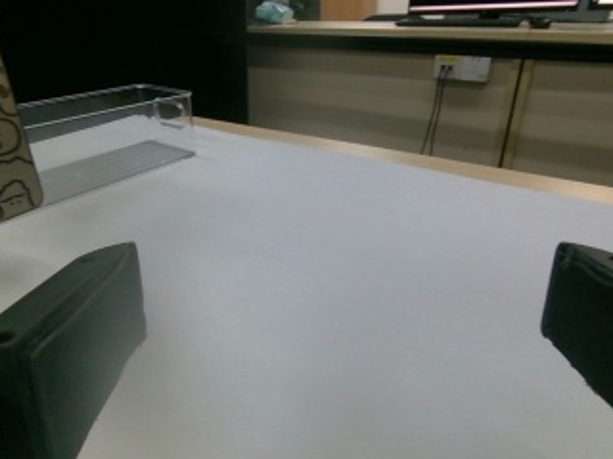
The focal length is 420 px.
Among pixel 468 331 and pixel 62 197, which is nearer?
pixel 468 331

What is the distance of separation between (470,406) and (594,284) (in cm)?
13.1

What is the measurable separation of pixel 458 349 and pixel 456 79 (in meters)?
1.364

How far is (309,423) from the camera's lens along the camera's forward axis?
181 millimetres

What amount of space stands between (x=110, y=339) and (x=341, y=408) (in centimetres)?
13.6

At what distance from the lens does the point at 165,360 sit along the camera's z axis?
213 mm

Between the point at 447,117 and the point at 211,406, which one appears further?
the point at 447,117

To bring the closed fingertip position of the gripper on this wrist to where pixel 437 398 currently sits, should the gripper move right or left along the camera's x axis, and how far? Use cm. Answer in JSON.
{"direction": "right", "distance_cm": 5.2}

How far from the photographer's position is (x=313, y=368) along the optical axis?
0.208 m

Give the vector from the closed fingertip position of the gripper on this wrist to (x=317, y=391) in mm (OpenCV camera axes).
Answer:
(-3, 68, 83)

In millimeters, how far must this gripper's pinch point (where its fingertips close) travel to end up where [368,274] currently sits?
171

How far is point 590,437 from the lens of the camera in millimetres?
174

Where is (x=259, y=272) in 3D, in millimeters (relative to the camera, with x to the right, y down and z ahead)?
(-32, 29, 282)

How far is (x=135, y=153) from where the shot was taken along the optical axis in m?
0.430

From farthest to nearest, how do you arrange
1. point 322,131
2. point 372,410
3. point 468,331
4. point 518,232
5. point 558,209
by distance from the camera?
point 322,131 → point 558,209 → point 518,232 → point 468,331 → point 372,410

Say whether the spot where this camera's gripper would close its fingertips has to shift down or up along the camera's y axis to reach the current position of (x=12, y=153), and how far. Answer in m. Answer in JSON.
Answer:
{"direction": "up", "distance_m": 0.055}

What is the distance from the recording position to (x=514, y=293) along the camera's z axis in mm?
258

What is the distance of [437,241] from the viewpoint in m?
0.314

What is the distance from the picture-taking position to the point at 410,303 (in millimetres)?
252

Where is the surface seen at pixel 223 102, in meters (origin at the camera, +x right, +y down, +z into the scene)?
(-0.290, -0.444, 1.446)

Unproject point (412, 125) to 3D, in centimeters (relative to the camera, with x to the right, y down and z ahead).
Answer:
(39.0, -38.3, 152.8)

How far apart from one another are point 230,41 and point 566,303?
1.495 m

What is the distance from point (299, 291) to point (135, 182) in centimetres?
25.1

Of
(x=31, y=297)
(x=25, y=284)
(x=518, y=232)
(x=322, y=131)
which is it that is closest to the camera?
(x=31, y=297)

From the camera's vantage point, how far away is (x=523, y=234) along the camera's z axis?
322 millimetres

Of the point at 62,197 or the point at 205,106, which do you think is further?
the point at 205,106

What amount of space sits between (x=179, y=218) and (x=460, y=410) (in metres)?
0.260
